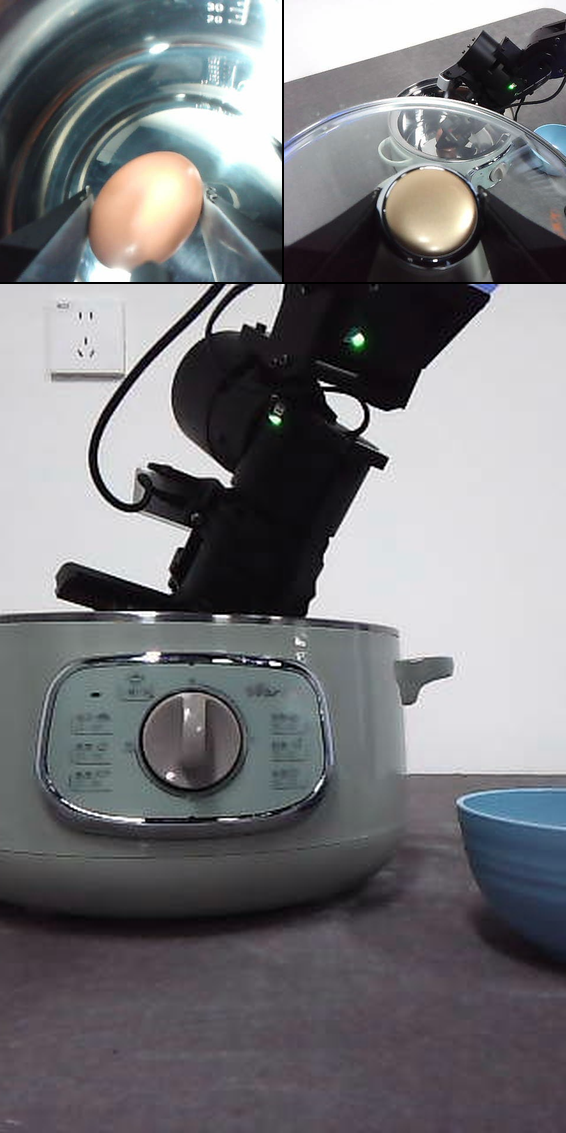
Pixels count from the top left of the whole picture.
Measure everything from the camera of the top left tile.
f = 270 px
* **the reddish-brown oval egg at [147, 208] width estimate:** 6 centimetres
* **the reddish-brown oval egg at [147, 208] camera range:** 10 centimetres
